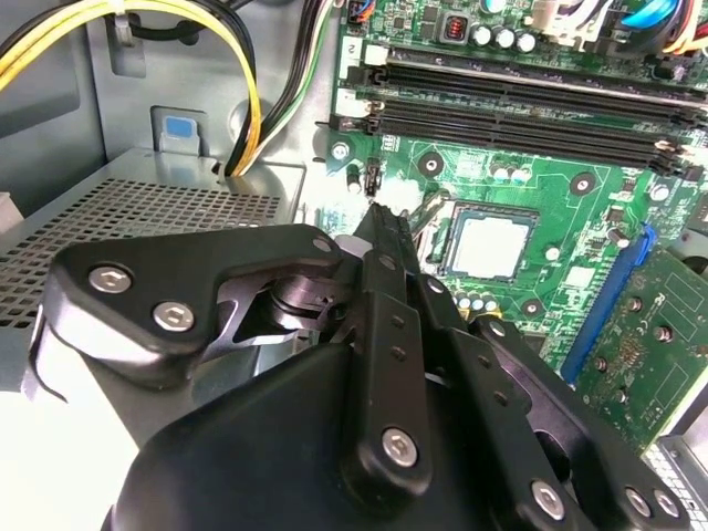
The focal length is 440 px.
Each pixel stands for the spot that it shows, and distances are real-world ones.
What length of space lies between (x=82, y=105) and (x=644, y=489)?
0.24 metres

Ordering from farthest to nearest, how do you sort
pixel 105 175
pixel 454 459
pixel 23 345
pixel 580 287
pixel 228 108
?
pixel 580 287 → pixel 228 108 → pixel 105 175 → pixel 23 345 → pixel 454 459

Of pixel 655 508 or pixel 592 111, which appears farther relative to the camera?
pixel 592 111

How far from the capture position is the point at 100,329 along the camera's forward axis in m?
0.07

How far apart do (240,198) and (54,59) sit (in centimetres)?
9.1

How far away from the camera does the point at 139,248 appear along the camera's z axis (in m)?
0.08

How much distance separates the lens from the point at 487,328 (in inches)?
4.63

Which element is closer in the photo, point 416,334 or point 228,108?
point 416,334

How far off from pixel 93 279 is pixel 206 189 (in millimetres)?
118

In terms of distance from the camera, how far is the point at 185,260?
8.5 centimetres

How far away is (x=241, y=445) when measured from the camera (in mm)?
61

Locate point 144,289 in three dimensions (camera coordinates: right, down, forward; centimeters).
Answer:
(-3.5, 0.4, 7.4)

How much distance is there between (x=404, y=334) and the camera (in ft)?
0.30

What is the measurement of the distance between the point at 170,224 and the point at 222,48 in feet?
0.29

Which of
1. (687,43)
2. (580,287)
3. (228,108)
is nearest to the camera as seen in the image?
(687,43)

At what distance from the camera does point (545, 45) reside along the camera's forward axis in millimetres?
180

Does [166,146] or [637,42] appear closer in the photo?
[637,42]

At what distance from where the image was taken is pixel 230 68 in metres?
0.20

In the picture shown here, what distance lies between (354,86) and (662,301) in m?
0.17

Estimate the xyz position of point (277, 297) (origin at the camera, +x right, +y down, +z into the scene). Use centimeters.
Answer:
(-2.0, 0.9, 11.5)

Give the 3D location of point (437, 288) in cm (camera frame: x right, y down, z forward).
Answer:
(2.5, 0.7, 12.8)

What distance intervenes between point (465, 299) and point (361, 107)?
118 mm

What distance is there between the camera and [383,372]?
0.08 metres
